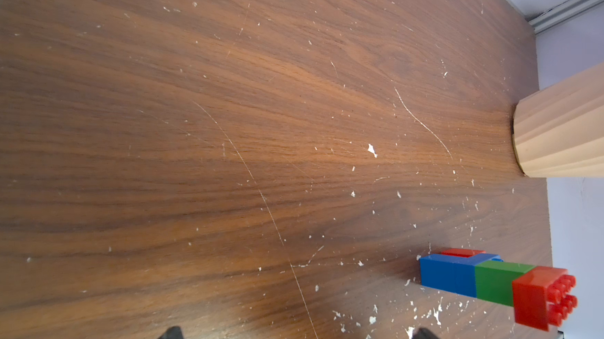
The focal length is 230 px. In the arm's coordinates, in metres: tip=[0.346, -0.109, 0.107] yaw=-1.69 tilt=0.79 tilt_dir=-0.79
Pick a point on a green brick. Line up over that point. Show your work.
Green brick: at (496, 274)
Spot straight below the gripper: (231, 282)
Gap right in the image: about 0.229 m
Gap up in the image: about -0.006 m (as if seen from straight overhead; perspective puts the point's pixel above the landing spot)
Image right, in the arm's axes = (cos(yaw), sin(yaw)) = (cos(-1.69), sin(-1.69)) = (-0.119, -0.993)
Image up, in the arm's axes = (-sin(yaw), cos(yaw)) = (0.993, -0.119)
Move = gap right * image right + gap up * image up = 0.229 * (-0.119, -0.993) + (-0.006) * (0.993, -0.119) = (-0.033, -0.227) m
Target = tip + move = (0.346, -0.109) + (-0.033, -0.227) = (0.313, -0.336) m
Distance to move = sqrt((-0.033)^2 + (-0.227)^2) = 0.229 m
Already lined up (within 0.02 m)? 0.229 >= 0.02, so no
